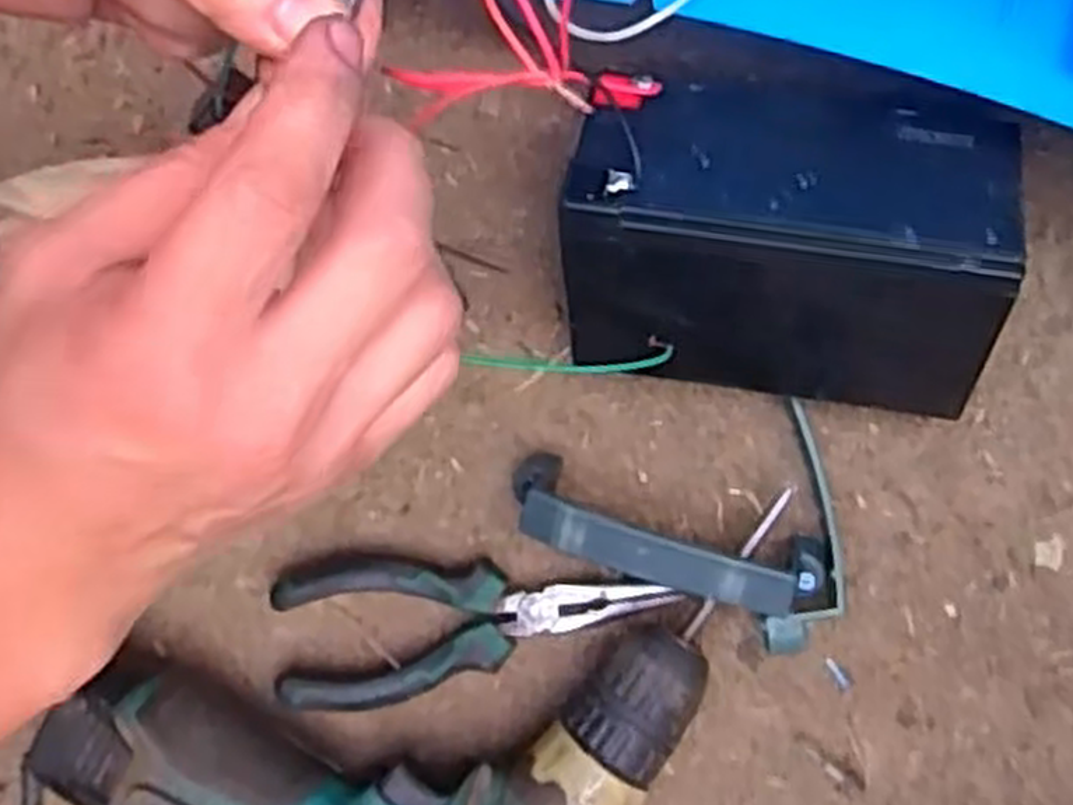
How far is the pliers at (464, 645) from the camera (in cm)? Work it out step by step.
Edges: (269, 596), (683, 596)
True size across the line of sight ≈ 16.3 cm
Size in pixels = 683 - 269 = 414 px
Focal length ≈ 1120 px
Depth = focal length × true size / size in pixels = 1120 × 16.3 / 414 = 44.1 cm
